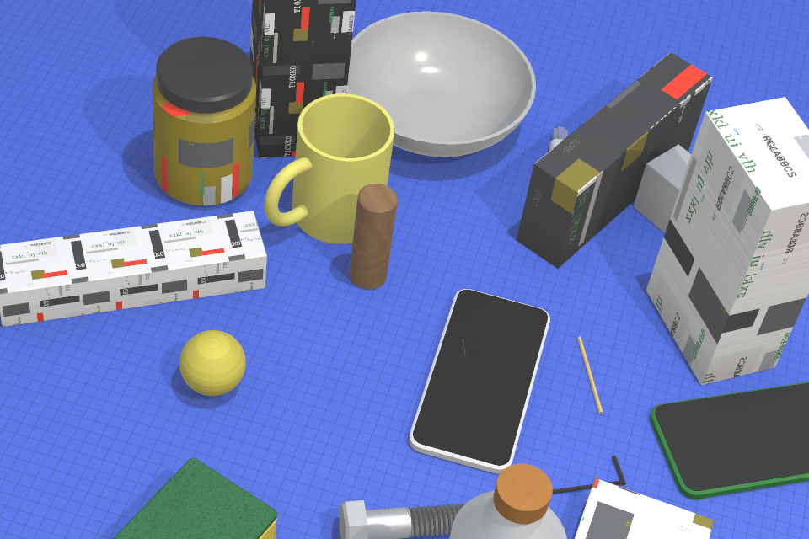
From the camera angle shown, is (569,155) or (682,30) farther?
(682,30)

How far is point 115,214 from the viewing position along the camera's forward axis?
3.894ft

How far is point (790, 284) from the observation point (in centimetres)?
107.5

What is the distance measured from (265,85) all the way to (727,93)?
40.8 cm

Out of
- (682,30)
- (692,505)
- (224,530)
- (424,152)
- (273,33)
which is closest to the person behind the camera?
(224,530)

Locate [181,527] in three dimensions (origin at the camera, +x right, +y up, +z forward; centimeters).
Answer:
(-13.6, -15.7, 97.8)

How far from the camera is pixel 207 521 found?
0.983 m

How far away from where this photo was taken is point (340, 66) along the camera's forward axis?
3.875 feet

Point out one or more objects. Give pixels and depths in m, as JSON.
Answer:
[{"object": "bolt", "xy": [395, 521], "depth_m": 1.009}, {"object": "hex key", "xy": [590, 486], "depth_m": 1.067}]

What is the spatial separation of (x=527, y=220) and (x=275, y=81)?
212mm

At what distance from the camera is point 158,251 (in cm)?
111.9

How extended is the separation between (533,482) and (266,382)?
296 millimetres

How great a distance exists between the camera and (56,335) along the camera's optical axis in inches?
43.62

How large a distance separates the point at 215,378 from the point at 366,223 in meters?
0.153

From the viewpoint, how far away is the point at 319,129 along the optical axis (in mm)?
1185

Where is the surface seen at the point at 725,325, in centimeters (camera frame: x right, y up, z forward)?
(21.8, -3.8, 108.6)

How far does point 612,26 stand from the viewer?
138.9 cm

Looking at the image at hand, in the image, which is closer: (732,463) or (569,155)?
(732,463)
